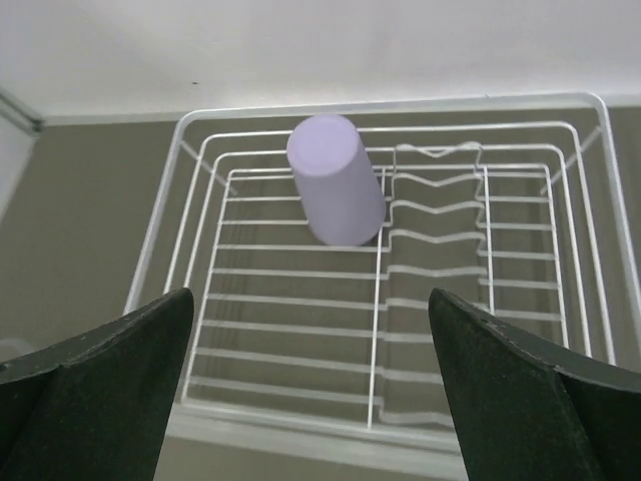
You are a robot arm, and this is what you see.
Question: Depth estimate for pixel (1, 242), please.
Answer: 57.1 centimeters.

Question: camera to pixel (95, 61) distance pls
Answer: 53.8 centimeters.

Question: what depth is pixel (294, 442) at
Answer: 38.1 centimeters.

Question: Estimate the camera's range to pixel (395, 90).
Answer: 51.7 centimeters.

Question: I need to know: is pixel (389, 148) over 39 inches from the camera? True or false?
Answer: False.

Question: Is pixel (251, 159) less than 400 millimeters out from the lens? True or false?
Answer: False.

